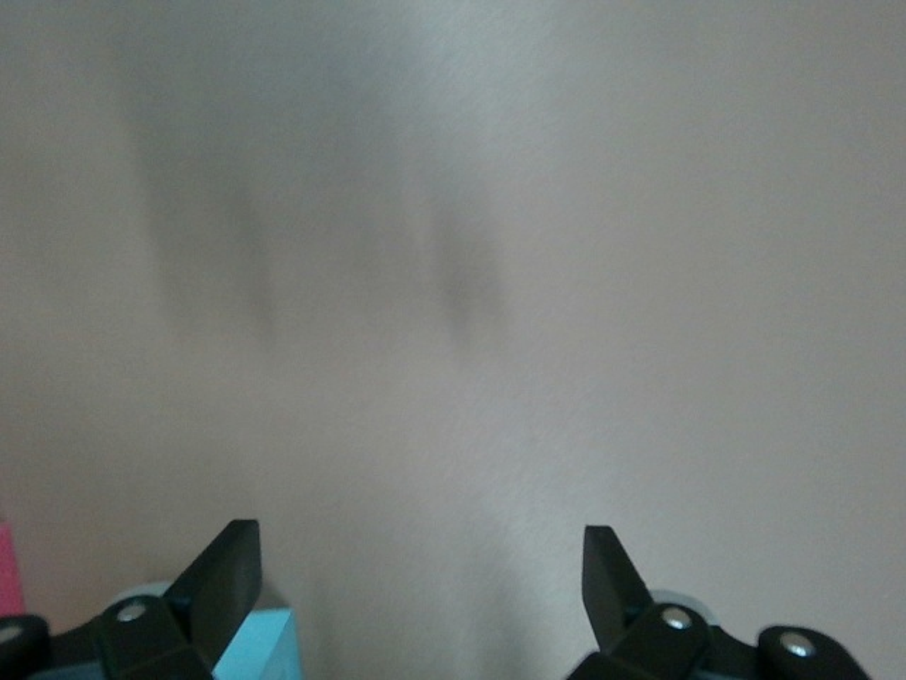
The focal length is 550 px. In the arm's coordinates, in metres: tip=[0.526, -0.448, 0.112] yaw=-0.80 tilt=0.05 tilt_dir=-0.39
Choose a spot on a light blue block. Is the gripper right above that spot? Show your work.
Light blue block: at (262, 652)
Spot straight below the gripper: (427, 451)
Offset right in the image ≈ -0.078 m
Offset up in the image ≈ -0.083 m
Image right, in the arm's axes = (cos(yaw), sin(yaw)) = (cos(-0.80), sin(-0.80)) = (0.697, -0.717)
Image up, in the arm's axes = (-sin(yaw), cos(yaw)) = (0.717, 0.697)
Move = offset right * image right + offset up * image up = -0.078 * (0.697, -0.717) + (-0.083) * (0.717, 0.697) = (-0.114, -0.002) m
Goal = tip + move = (0.526, -0.448) + (-0.114, -0.002) = (0.412, -0.450) m
Length of the move = sqrt((-0.114)^2 + (-0.002)^2) = 0.114 m
Lined up (within 0.02 m)? 0.114 >= 0.02, so no
